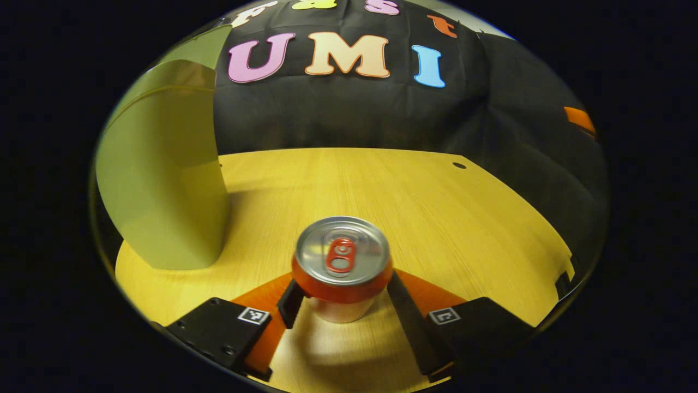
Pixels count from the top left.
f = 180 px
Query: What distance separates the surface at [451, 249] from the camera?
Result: 8.5 in
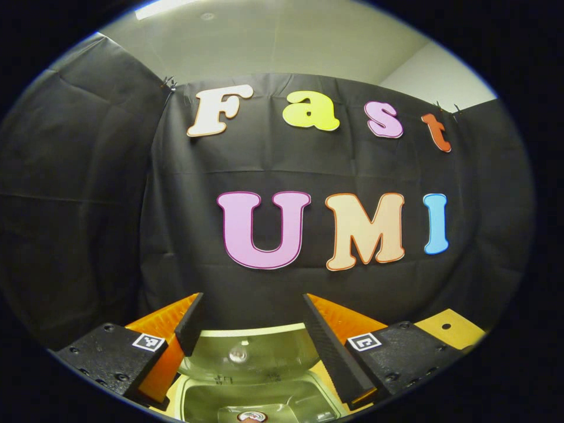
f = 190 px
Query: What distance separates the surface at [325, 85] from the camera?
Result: 25.0 in
